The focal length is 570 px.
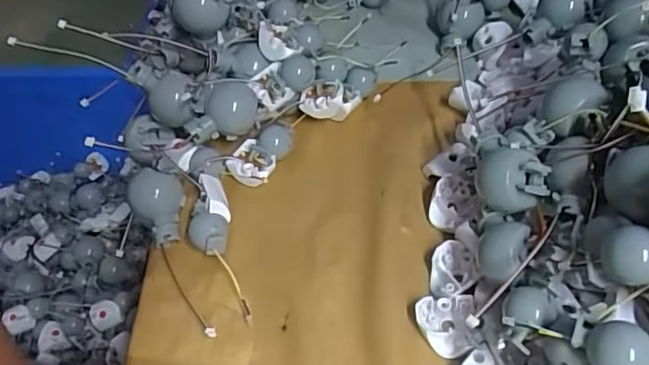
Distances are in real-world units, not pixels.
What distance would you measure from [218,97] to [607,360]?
0.28 metres

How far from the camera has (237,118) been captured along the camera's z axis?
392 mm

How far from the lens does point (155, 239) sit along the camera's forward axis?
36.2 cm

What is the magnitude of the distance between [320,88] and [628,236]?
237 millimetres

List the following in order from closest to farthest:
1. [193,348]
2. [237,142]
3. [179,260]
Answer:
1. [193,348]
2. [179,260]
3. [237,142]

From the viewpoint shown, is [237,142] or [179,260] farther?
[237,142]

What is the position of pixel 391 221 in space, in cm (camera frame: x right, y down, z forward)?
(4.3, 2.5, 36.7)

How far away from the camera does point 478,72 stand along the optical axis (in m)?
0.45

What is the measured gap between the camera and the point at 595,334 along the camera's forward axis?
24.0 centimetres

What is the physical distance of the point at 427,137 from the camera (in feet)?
1.38

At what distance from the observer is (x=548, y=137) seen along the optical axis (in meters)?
0.33

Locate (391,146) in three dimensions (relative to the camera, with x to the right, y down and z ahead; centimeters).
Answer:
(4.9, -2.6, 41.1)

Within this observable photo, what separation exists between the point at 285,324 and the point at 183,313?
63mm

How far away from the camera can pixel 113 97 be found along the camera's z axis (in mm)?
754

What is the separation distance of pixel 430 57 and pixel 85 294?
19.04 inches

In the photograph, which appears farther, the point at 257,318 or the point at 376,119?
the point at 376,119

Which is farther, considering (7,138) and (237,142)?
(7,138)

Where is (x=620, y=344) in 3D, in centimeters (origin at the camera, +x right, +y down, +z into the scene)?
(12.0, 6.6, 23.1)

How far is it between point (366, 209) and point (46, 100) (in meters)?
0.60

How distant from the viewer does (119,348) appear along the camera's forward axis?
23.62 inches

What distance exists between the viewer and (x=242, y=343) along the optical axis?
32.8cm

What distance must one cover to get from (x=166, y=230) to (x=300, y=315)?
4.02 inches

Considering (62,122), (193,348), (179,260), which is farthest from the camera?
(62,122)
